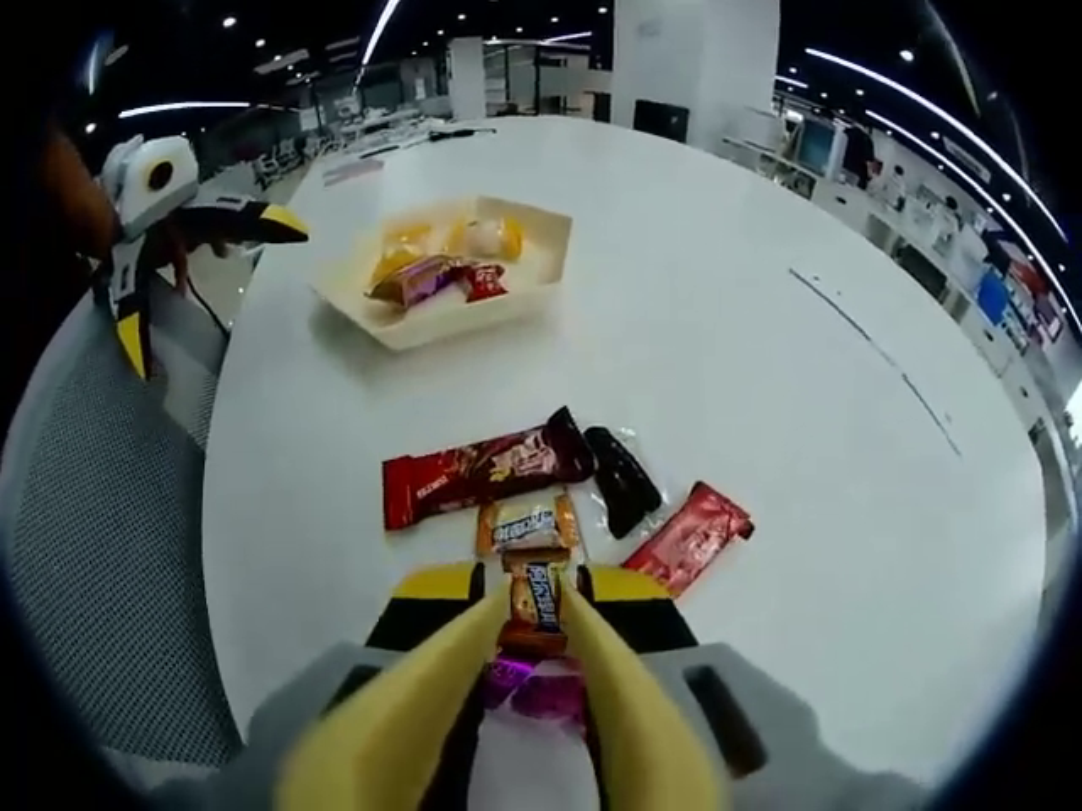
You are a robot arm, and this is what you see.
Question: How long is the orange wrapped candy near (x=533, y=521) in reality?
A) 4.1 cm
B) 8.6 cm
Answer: A) 4.1 cm

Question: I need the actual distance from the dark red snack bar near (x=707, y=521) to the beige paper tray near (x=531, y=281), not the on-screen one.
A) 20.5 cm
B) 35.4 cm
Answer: A) 20.5 cm

